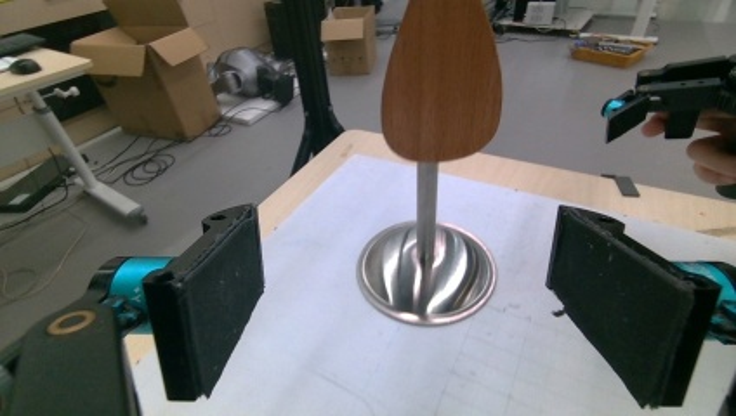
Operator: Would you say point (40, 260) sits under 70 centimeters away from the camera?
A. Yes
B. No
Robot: B
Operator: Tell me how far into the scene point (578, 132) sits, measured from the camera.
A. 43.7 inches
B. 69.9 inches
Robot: B
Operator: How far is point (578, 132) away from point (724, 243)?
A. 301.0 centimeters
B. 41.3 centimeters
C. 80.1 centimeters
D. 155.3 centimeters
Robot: D
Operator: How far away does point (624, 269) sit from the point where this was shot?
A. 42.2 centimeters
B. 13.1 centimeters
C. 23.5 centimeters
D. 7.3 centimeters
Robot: D
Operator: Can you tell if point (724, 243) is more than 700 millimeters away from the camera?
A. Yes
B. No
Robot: B
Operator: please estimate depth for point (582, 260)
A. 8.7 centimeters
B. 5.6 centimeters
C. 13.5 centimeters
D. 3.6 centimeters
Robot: A
